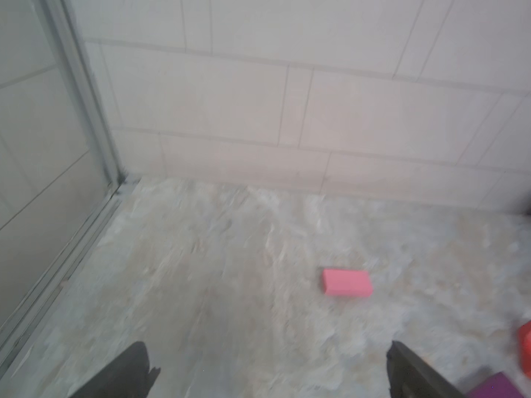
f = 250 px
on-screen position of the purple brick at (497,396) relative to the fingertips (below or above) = below
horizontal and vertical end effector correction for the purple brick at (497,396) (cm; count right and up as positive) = [22, -18]
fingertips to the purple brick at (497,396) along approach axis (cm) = 7
